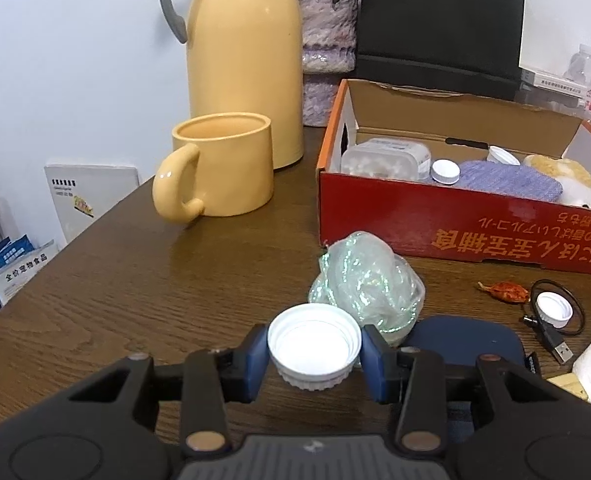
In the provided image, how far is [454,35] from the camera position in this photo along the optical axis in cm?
44.9

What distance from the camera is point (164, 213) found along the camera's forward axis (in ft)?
0.933

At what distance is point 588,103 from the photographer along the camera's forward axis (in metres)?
0.461

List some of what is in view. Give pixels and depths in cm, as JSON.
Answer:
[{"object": "red box", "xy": [486, 231], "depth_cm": 24.3}, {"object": "table", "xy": [116, 276], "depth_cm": 26.2}]

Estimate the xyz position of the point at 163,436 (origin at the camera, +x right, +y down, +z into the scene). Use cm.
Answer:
(-6.6, 9.6, 15.3)

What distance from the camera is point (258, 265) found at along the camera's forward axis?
0.274 m

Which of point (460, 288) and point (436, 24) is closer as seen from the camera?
point (460, 288)

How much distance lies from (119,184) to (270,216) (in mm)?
756

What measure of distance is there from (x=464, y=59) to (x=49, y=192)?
1.244 meters

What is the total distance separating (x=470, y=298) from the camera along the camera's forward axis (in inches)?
9.22

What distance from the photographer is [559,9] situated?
431mm

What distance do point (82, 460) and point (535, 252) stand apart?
0.995ft

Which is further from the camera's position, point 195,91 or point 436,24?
point 436,24

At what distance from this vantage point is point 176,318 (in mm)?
227

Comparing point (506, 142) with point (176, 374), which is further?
point (506, 142)

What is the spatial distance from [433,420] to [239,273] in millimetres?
213

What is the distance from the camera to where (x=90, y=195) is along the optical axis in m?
0.974

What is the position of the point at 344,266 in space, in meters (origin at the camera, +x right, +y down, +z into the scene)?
(0.024, 0.013, 0.179)
